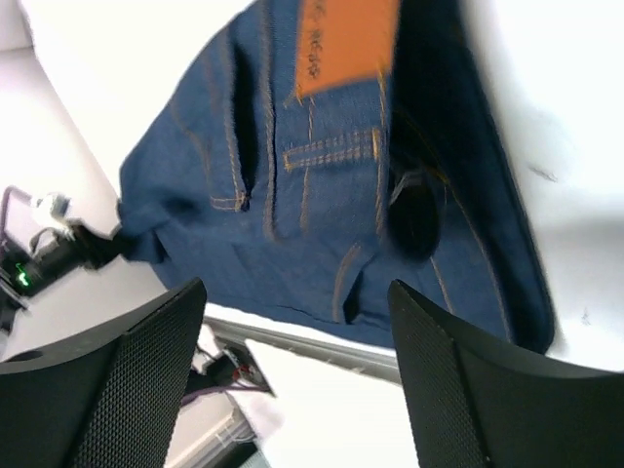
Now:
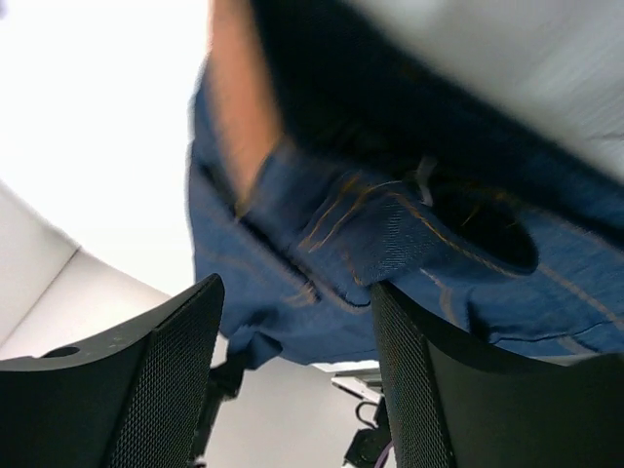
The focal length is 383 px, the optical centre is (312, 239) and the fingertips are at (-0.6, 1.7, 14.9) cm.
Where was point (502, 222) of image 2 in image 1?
[430, 210]
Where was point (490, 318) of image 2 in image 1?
[366, 298]
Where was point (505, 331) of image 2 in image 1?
[370, 315]
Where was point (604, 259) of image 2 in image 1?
[478, 271]
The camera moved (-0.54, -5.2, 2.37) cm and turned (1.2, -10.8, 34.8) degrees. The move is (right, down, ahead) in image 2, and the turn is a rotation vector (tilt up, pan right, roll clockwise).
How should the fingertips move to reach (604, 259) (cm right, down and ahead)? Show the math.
Match in image 1: (478, 271)
Lens distortion: small
Without the rotation = (478, 271) rotated by (-1.2, 10.8, -34.8) degrees = (557, 148)
Parallax in y = 148 - 259 = -111 px
Pixels from centre = 148 - 239 = -91 px
Depth = (focal length · move down - pixels from centre · move ahead) / parallax = (383 · (-5.2) - (-91) · 2.37) / (-111) = (-1991.6 - (-215.67)) / (-111) = -1775.93 / (-111) = 16.0 cm
Right of the camera ≈ 12.4 cm
Down from the camera ≈ 0.8 cm
From the fingertips = (right, down, depth) - fingertips = (12.4, 0.8, 16.0) - (-0.6, 1.7, 14.9) = (13.0, -0.9, 1.1) cm
Between the fingers? no
